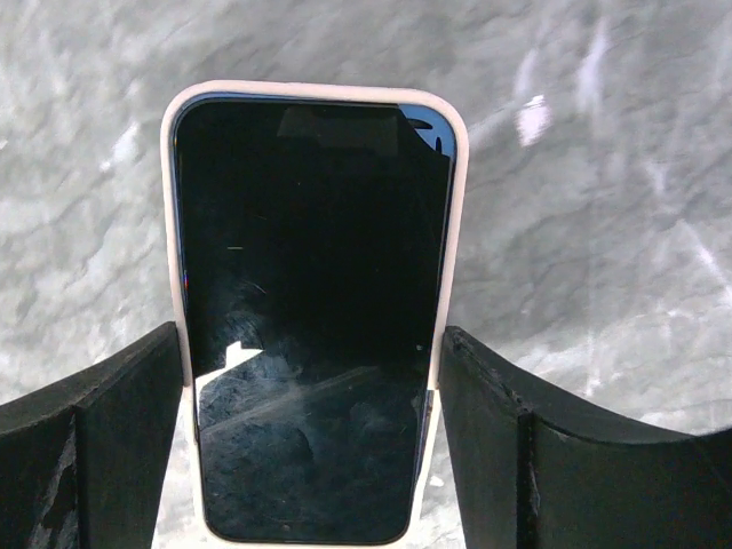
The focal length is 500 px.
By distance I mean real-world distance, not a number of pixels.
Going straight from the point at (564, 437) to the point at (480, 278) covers 0.08 meters.
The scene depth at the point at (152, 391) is 0.11 meters.
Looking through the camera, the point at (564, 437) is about 0.07 meters away.
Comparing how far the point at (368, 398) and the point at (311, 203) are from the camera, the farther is the point at (368, 398).
